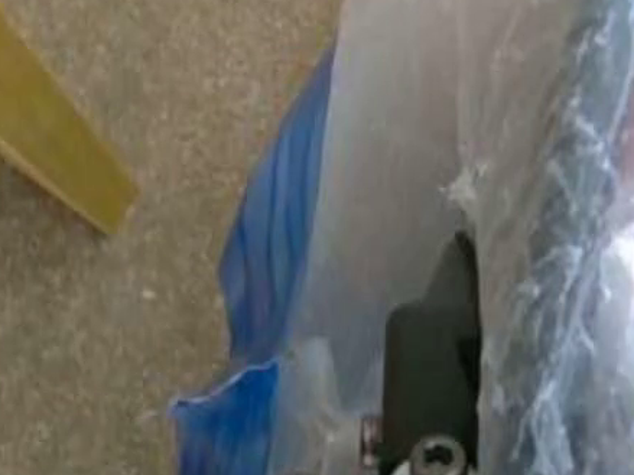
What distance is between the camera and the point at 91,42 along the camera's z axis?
1.313ft

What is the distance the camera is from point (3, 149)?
10.83 inches

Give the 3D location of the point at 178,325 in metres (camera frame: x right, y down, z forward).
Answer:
(-0.070, 0.034, 0.378)

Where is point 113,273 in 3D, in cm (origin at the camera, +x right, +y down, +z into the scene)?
(-10.3, 1.4, 38.2)

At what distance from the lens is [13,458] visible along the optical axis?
14.47 inches

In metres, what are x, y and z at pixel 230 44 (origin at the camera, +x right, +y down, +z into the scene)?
(-0.045, -0.079, 0.398)

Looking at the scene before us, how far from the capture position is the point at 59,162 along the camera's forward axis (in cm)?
29.6

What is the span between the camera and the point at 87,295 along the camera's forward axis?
38.0 cm

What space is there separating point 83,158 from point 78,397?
10.5 cm

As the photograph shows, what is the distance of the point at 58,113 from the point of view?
0.912ft

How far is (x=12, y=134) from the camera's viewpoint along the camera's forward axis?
0.840 feet

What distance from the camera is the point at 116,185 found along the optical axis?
36.2 cm

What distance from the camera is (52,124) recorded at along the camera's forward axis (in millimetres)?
279
